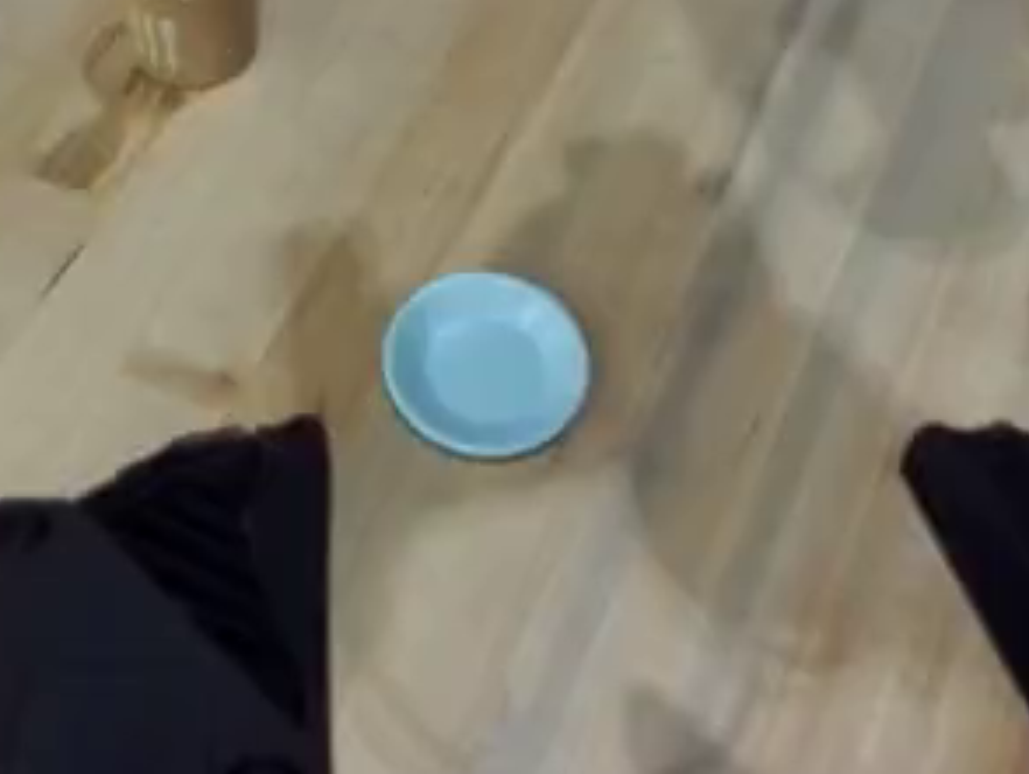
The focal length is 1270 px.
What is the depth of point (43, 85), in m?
0.565
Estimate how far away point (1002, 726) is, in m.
0.440
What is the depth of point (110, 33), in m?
0.579
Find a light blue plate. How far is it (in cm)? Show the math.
Location: (484, 362)
Endpoints: (383, 365), (589, 365)
Span in the image = 589 - 383 = 206 px
Real span ≈ 8.0 cm
Distance = focal length * real span / span in the image = 1270 * 8.0 / 206 = 49.3 cm
